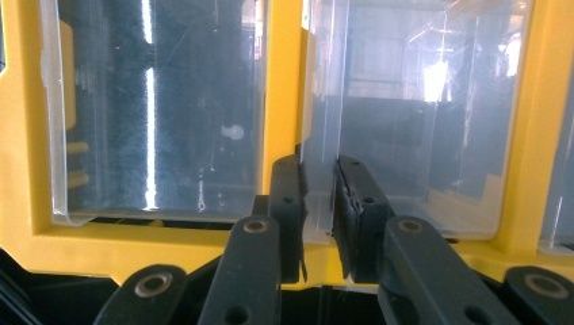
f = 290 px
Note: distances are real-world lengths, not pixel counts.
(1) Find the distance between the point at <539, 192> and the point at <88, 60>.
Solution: about 15.1 cm
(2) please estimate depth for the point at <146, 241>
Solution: about 9.3 cm
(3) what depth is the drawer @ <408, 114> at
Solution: about 9.8 cm
